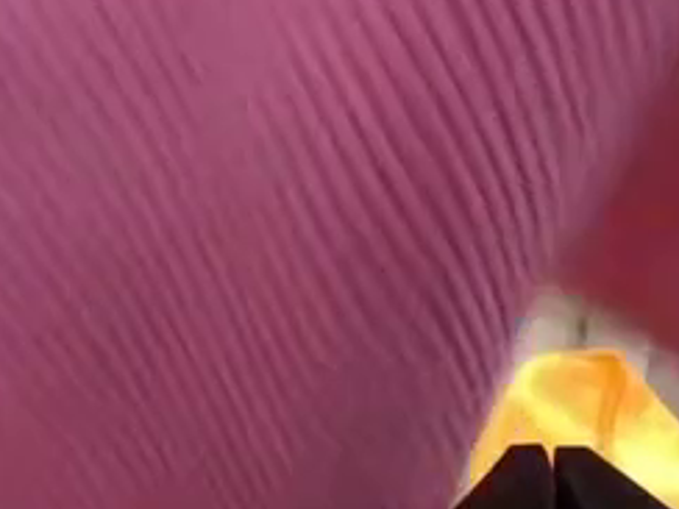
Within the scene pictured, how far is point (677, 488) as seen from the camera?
40.5 cm

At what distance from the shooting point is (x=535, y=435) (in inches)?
16.17

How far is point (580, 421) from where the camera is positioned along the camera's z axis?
42.5 cm

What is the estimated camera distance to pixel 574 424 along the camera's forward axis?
1.388ft

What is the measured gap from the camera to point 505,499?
0.275ft

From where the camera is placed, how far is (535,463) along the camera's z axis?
9.4 cm

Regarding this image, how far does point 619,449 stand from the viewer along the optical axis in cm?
41.9
